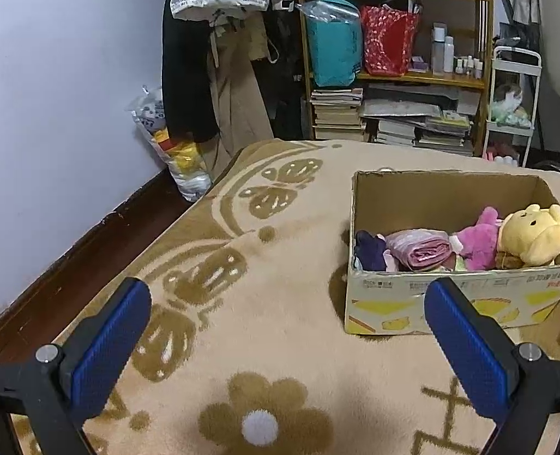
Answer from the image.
- is the spot at column 68, row 222 nearer to camera compared to the spot at column 317, row 127
- yep
- Estimate depth: the spot at column 227, row 332. [m] Roughly is fine.
- 0.36 m
- How far is the spot at column 317, row 127 located from the spot at column 68, row 222? [m] Roughly is fine.
- 1.00 m
- Where along the depth axis is the spot at column 269, row 30, counting from the camera? [m] Roughly is fine.
- 1.14 m
